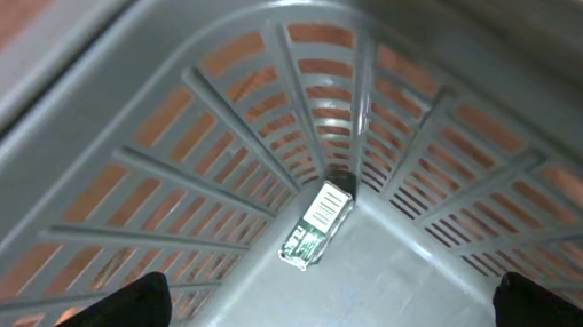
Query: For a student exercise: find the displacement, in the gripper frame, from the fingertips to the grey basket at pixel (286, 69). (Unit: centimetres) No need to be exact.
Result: 2 cm left, 4 cm up and 9 cm forward
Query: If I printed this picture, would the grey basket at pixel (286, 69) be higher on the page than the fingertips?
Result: yes
